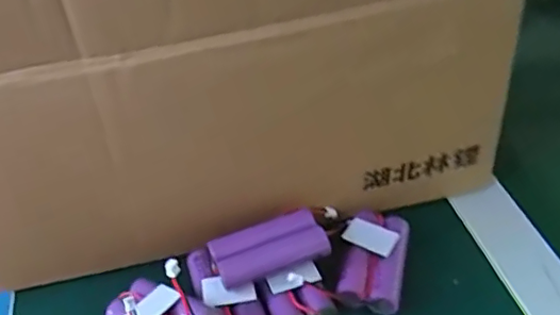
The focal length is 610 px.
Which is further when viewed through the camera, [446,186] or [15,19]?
[446,186]

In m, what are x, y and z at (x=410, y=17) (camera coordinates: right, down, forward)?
(0.065, -0.070, 0.309)

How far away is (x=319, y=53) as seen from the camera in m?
0.31

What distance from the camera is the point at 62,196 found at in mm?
336

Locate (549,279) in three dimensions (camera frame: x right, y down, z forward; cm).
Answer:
(16.3, 7.4, 37.8)

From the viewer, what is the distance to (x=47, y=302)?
377 millimetres

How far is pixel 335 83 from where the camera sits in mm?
327

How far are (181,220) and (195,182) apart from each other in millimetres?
33

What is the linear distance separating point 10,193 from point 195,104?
115 millimetres

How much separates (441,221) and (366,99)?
0.415 ft

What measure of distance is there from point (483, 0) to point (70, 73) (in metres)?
0.21

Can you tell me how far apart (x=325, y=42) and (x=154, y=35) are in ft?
0.28

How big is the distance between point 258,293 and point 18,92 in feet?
0.56

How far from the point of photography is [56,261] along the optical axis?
367mm

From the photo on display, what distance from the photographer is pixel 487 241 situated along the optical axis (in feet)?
1.33

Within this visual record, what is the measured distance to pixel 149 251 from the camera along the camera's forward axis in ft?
1.26

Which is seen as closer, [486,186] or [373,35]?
[373,35]

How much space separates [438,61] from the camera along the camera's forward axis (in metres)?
0.34

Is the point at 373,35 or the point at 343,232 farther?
the point at 343,232

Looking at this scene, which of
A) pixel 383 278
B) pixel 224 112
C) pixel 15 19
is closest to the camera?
pixel 15 19

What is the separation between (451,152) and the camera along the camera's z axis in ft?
1.31

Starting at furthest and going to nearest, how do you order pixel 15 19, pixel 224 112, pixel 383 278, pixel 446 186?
1. pixel 446 186
2. pixel 383 278
3. pixel 224 112
4. pixel 15 19

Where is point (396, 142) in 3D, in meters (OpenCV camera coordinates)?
(0.071, -0.009, 0.374)
